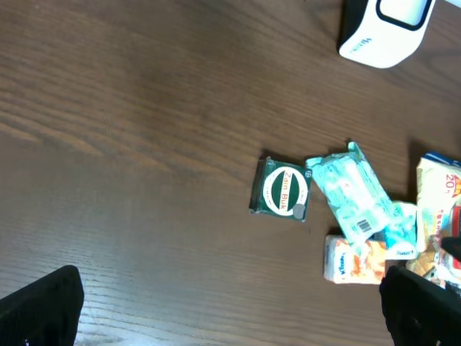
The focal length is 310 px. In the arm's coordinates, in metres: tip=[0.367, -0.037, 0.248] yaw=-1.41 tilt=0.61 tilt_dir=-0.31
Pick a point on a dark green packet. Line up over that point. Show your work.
Dark green packet: at (282, 179)
Going straight down, the gripper lands at: (154, 222)
Error right in the image: about 0.139 m
Error up in the image: about 0.050 m
Image right, in the arm's axes = (cos(yaw), sin(yaw)) = (cos(-1.41), sin(-1.41)) = (0.160, -0.987)
Image up, in the arm's axes = (-sin(yaw), cos(yaw)) = (0.987, 0.160)
Move = error right * image right + error up * image up = 0.139 * (0.160, -0.987) + 0.050 * (0.987, 0.160) = (0.072, -0.129) m
New position = tip + move = (0.367, -0.037) + (0.072, -0.129) = (0.439, -0.166) m
Distance to move = sqrt(0.072^2 + (-0.129)^2) = 0.148 m
Lined up before the move (within 0.02 m)? 0.148 >= 0.02, so no
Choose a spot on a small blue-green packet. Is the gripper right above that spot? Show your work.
Small blue-green packet: at (345, 178)
Going straight down, the gripper lands at: (154, 222)
Error right in the image: about 0.218 m
Error up in the image: about 0.054 m
Image right, in the arm's axes = (cos(yaw), sin(yaw)) = (cos(-1.41), sin(-1.41)) = (0.160, -0.987)
Image up, in the arm's axes = (-sin(yaw), cos(yaw)) = (0.987, 0.160)
Move = error right * image right + error up * image up = 0.218 * (0.160, -0.987) + 0.054 * (0.987, 0.160) = (0.088, -0.207) m
New position = tip + move = (0.367, -0.037) + (0.088, -0.207) = (0.455, -0.244) m
Distance to move = sqrt(0.088^2 + (-0.207)^2) = 0.225 m
Lined up (within 0.02 m)? 0.225 >= 0.02, so no
